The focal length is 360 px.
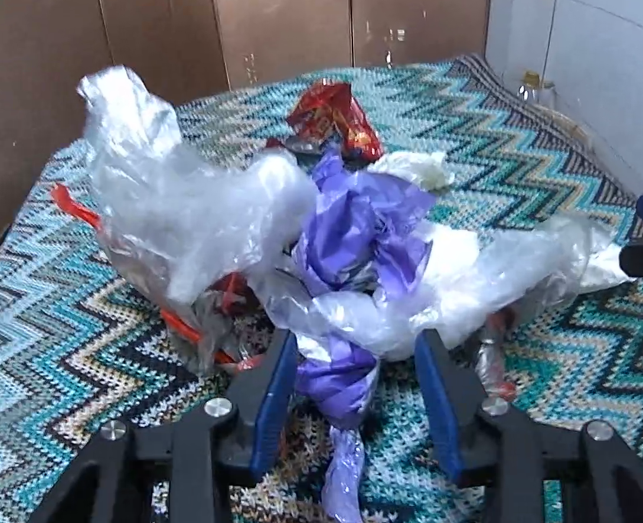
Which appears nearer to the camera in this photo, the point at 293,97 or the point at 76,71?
the point at 293,97

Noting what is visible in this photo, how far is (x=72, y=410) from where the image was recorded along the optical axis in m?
0.156

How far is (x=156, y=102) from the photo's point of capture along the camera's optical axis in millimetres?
131

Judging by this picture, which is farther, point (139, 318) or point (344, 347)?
point (139, 318)

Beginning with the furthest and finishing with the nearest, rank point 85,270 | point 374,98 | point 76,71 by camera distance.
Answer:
point 76,71
point 374,98
point 85,270

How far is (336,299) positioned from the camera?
0.144 metres

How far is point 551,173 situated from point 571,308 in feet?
0.468

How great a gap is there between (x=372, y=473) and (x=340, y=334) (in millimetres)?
63

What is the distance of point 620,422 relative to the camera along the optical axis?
12.0cm

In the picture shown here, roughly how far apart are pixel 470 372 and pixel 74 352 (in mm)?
217

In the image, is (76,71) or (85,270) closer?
(85,270)

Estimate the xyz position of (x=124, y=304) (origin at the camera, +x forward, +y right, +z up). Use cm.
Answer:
(20.6, -12.6, -2.8)

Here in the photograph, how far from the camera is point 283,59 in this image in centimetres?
109.5

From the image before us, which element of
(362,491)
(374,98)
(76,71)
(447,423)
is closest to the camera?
(447,423)

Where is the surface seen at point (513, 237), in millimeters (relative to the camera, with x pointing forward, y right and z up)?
(140, 82, 10)

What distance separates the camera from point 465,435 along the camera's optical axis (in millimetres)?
68

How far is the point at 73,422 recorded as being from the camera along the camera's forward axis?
0.152 meters

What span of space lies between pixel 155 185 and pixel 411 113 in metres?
0.297

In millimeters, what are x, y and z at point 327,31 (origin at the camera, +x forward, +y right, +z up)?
(1012, 5, 745)

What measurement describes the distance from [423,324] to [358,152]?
0.173m

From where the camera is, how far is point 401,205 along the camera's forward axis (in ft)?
0.621

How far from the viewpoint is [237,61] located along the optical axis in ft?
3.625

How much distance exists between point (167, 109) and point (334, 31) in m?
1.116
